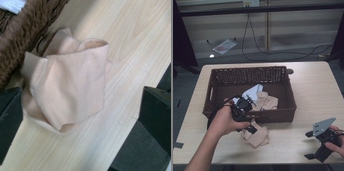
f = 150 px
(1) Which of the spot at pixel (168, 33) or the spot at pixel (0, 154) is the shorter distance from the camera?
Solution: The spot at pixel (0, 154).
(2) What distance is the brown wicker basket at (3, 60) from the camera at? A rough figure will do. Write numbers in words.
Solution: Eighty millimetres.
(3) Distance of the spot at pixel (83, 12) from camera < 110 millimetres?
Solution: No.
